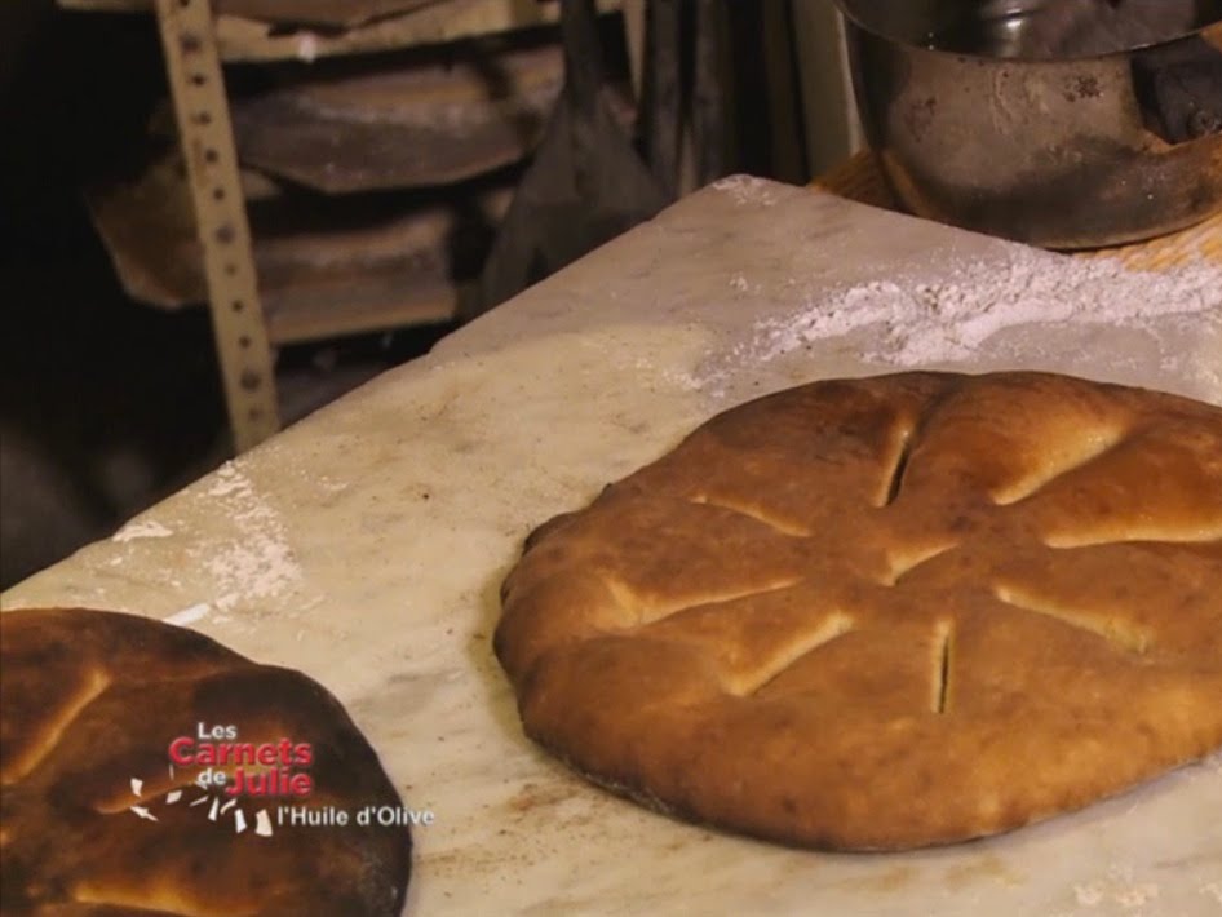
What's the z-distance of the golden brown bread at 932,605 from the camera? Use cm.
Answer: Close to 104.0 centimeters.
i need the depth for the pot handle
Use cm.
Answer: 128.7 centimeters or so.
